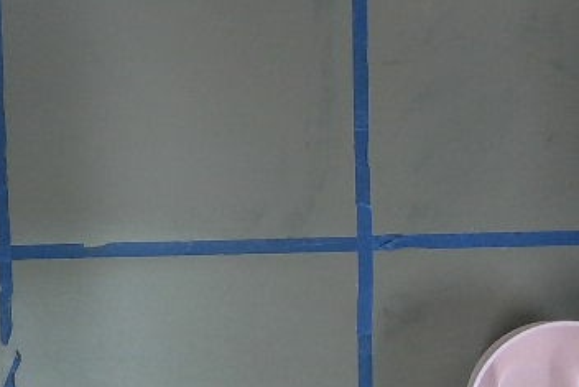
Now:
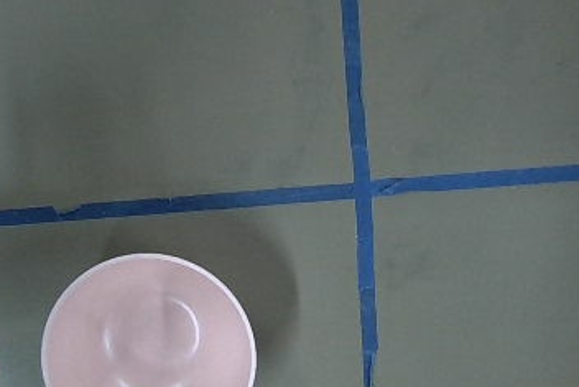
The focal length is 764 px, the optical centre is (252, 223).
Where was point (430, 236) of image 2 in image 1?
[424, 289]
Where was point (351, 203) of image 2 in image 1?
[353, 255]
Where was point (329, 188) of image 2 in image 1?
[334, 240]
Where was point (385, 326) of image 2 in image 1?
[380, 370]
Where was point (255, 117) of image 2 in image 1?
[270, 173]
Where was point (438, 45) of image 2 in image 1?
[438, 117]
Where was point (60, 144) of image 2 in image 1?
[92, 187]
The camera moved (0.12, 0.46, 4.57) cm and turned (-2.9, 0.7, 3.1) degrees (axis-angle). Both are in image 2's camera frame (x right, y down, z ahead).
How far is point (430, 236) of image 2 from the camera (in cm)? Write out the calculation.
Same point in image 1: (424, 289)
Lens distortion: small
With the camera's turn undone = (424, 289) rotated by (2.9, -0.7, -3.1) degrees = (416, 241)
Parallax in x = 416 - 430 = -14 px
Pixels from centre = 416 - 252 = 164 px
Depth = (focal length * move right - pixels from centre * move ahead) / parallax = (764 * 0.12 - 164 * 4.57) / (-14) = (91.68 - 749.48) / (-14) = -657.8 / (-14) = 47.0 cm
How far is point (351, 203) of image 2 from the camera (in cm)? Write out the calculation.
Same point in image 1: (353, 255)
Lens distortion: small
With the camera's turn undone = (353, 255) rotated by (2.9, -0.7, -3.1) degrees = (344, 211)
Parallax in y = 211 - 203 = 8 px, too small to triangulate
Estimated depth ≈ 46.3 cm
